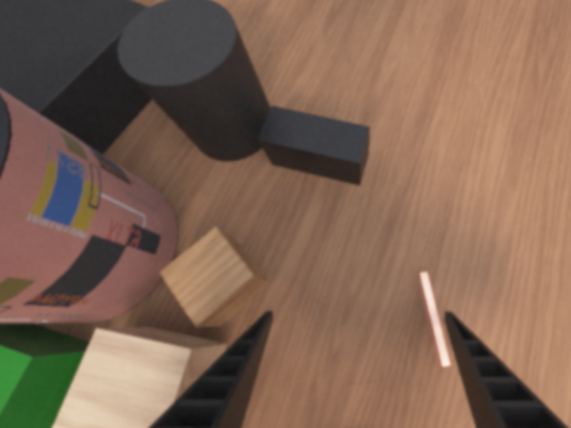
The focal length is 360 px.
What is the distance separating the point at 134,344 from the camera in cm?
16.1

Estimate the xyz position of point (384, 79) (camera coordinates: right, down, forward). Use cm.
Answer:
(6.6, -8.9, 21.8)

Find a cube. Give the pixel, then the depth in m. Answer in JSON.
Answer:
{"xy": [212, 279], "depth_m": 0.172}

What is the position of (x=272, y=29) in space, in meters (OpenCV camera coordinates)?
(-0.009, -0.133, 0.247)

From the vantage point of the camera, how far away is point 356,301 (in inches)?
7.28

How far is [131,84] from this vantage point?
227mm

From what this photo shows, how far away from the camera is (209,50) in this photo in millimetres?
153

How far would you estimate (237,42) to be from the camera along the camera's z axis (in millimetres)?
156

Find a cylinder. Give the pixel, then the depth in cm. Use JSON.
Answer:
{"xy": [198, 74], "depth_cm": 15.1}

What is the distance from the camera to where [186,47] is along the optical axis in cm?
15.6

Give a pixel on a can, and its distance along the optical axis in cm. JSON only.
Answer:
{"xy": [10, 212], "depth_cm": 11.9}

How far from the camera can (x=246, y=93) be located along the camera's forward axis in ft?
0.579

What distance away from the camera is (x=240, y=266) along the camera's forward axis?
171 mm

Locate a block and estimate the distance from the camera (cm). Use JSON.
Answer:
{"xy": [316, 144], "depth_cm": 17.8}
